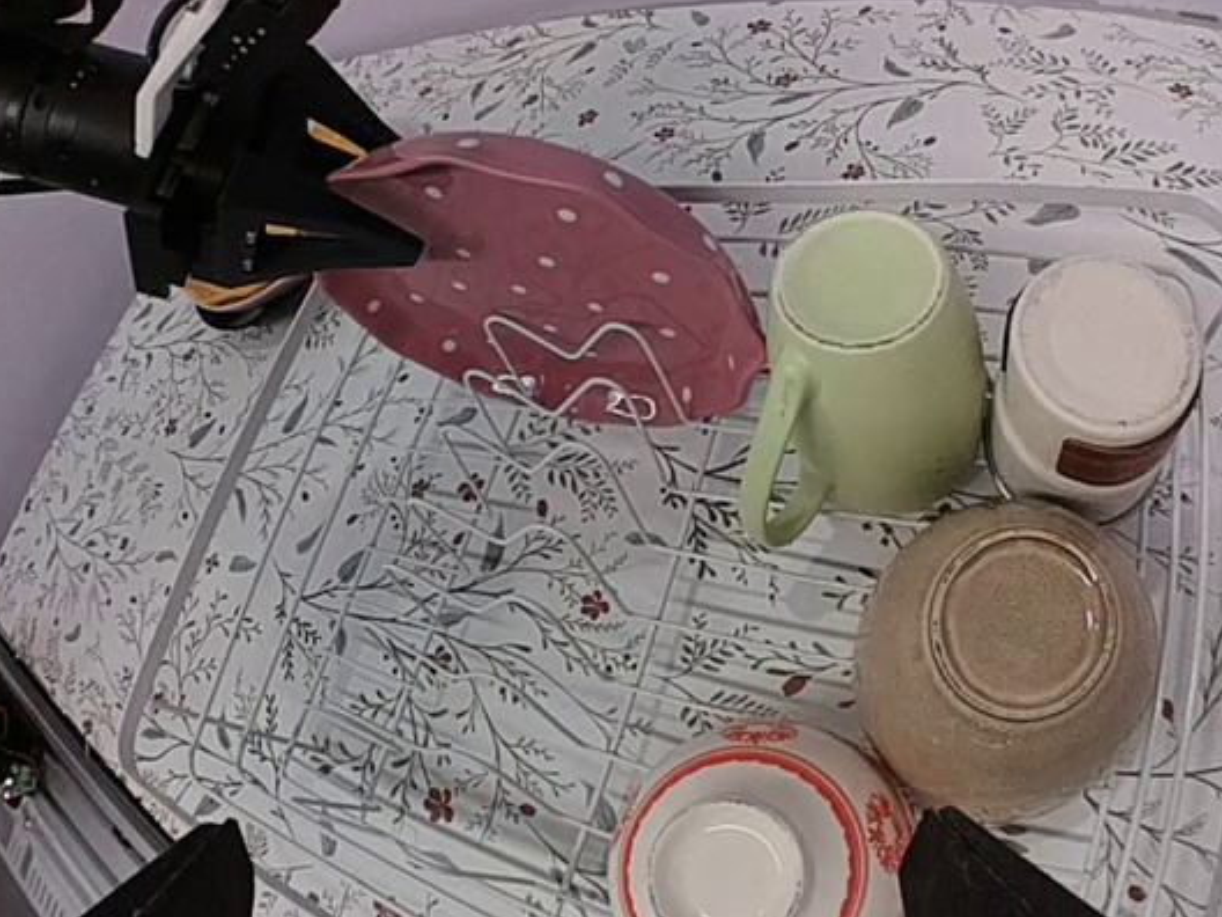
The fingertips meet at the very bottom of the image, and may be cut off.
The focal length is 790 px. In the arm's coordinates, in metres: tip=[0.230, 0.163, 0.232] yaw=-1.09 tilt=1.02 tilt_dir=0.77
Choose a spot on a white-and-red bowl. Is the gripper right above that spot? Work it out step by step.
White-and-red bowl: at (760, 844)
Where the gripper would land: (784, 858)
Offset right in the image ≈ -0.008 m
Offset up in the image ≈ 0.005 m
Image right, in the arm's axes = (cos(yaw), sin(yaw)) = (cos(-1.09), sin(-1.09)) = (0.462, -0.887)
Image up, in the arm's axes = (-sin(yaw), cos(yaw)) = (0.887, 0.462)
Move = offset right × image right + offset up × image up = -0.008 × (0.462, -0.887) + 0.005 × (0.887, 0.462) = (0.001, 0.009) m
Goal = tip + move = (0.230, 0.163) + (0.001, 0.009) = (0.231, 0.172) m
Distance to move = √(0.001² + 0.009²) = 0.009 m
Lined up (within 0.02 m)? 0.009 < 0.02, so yes
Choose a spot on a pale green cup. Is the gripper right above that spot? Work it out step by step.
Pale green cup: at (878, 380)
Where the gripper would land: (784, 858)
Offset right in the image ≈ 0.052 m
Offset up in the image ≈ 0.130 m
Image right, in the arm's axes = (cos(yaw), sin(yaw)) = (cos(-1.09), sin(-1.09)) = (0.462, -0.887)
Image up, in the arm's axes = (-sin(yaw), cos(yaw)) = (0.887, 0.462)
Move = offset right × image right + offset up × image up = 0.052 × (0.462, -0.887) + 0.130 × (0.887, 0.462) = (0.139, 0.014) m
Goal = tip + move = (0.230, 0.163) + (0.139, 0.014) = (0.369, 0.177) m
Distance to move = √(0.139² + 0.014²) = 0.140 m
Lined up (within 0.02 m)? 0.140 ≥ 0.02, so no
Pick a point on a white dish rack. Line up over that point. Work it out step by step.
White dish rack: at (457, 610)
Where the gripper would land: (784, 858)
Offset right in the image ≈ -0.170 m
Offset up in the image ≈ 0.133 m
Image right, in the arm's axes = (cos(yaw), sin(yaw)) = (cos(-1.09), sin(-1.09)) = (0.462, -0.887)
Image up, in the arm's axes = (-sin(yaw), cos(yaw)) = (0.887, 0.462)
Move = offset right × image right + offset up × image up = -0.170 × (0.462, -0.887) + 0.133 × (0.887, 0.462) = (0.039, 0.212) m
Goal = tip + move = (0.230, 0.163) + (0.039, 0.212) = (0.269, 0.375) m
Distance to move = √(0.039² + 0.212²) = 0.216 m
Lined up before moving (within 0.02 m)? 0.216 ≥ 0.02, so no
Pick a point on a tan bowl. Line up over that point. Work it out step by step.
Tan bowl: at (1007, 651)
Where the gripper would land: (784, 858)
Offset right in the image ≈ 0.073 m
Offset up in the image ≈ 0.049 m
Image right, in the arm's axes = (cos(yaw), sin(yaw)) = (cos(-1.09), sin(-1.09)) = (0.462, -0.887)
Image up, in the arm's axes = (-sin(yaw), cos(yaw)) = (0.887, 0.462)
Move = offset right × image right + offset up × image up = 0.073 × (0.462, -0.887) + 0.049 × (0.887, 0.462) = (0.077, -0.042) m
Goal = tip + move = (0.230, 0.163) + (0.077, -0.042) = (0.307, 0.121) m
Distance to move = √(0.077² + (-0.042)²) = 0.088 m
Lined up before moving (within 0.02 m)? 0.088 ≥ 0.02, so no
